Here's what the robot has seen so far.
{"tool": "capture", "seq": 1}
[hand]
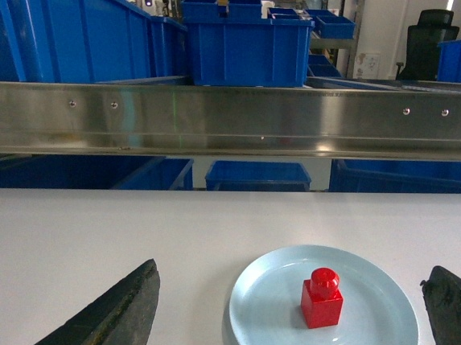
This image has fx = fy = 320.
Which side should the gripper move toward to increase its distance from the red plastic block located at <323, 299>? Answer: left
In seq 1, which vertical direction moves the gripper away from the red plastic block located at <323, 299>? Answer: up
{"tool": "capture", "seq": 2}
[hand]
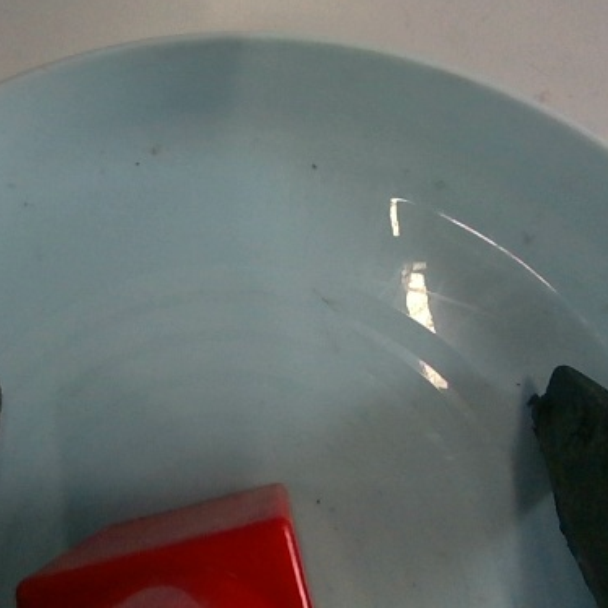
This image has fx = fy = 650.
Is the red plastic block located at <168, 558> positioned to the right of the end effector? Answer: No.
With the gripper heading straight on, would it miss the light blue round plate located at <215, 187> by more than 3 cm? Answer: No.
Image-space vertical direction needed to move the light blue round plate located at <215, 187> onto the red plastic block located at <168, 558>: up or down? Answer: down
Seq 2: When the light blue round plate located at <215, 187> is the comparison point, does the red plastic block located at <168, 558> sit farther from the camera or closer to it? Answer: closer
